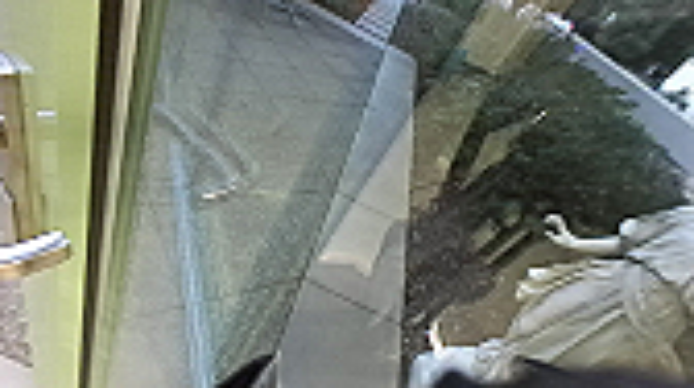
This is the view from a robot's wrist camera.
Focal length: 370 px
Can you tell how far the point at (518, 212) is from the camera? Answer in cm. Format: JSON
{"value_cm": 21}
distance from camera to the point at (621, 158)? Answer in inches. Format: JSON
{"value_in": 7}
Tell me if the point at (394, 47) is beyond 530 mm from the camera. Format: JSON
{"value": false}
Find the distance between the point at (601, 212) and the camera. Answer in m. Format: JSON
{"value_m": 0.19}
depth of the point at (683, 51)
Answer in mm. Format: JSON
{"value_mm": 162}
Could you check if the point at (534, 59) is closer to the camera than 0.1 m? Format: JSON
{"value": false}
